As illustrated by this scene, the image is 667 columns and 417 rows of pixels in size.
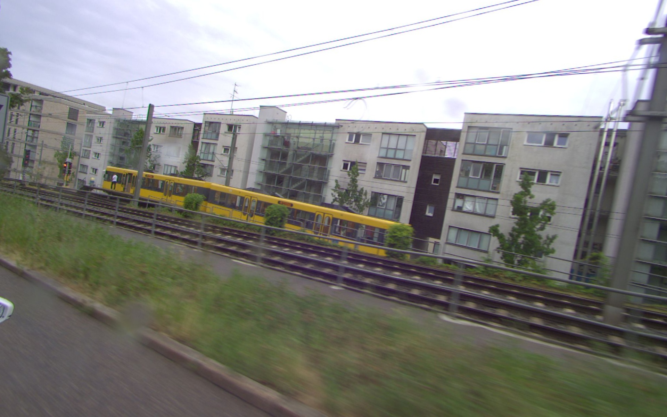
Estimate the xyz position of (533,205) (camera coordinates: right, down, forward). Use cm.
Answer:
(1484, -91, 2564)

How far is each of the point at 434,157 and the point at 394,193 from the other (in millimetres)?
4652

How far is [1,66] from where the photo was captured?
47.8ft

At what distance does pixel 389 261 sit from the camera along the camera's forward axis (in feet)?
42.2

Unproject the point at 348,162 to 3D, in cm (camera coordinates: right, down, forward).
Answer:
(141, -535, 3424)

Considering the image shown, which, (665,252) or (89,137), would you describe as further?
(89,137)

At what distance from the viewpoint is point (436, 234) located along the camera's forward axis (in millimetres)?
30458

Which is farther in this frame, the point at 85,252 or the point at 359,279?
the point at 359,279

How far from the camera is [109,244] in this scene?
6.21 metres

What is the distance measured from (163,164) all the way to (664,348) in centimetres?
5501

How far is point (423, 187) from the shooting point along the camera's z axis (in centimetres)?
3123

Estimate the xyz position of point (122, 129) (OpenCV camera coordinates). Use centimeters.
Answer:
(-3440, -1381, 5536)

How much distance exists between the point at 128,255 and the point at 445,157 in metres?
28.8

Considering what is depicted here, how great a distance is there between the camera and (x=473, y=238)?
27849 mm

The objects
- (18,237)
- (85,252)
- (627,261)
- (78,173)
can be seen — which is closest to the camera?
(85,252)

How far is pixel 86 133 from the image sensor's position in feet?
208

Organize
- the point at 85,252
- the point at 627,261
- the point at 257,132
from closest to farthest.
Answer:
the point at 85,252 < the point at 627,261 < the point at 257,132

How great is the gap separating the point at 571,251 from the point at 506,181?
21.3 feet

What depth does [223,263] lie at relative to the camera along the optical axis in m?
7.39

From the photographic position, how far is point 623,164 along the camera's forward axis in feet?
77.2

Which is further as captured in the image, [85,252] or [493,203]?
[493,203]

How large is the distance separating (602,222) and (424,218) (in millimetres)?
13060

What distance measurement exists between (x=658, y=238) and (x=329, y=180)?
26.3 metres
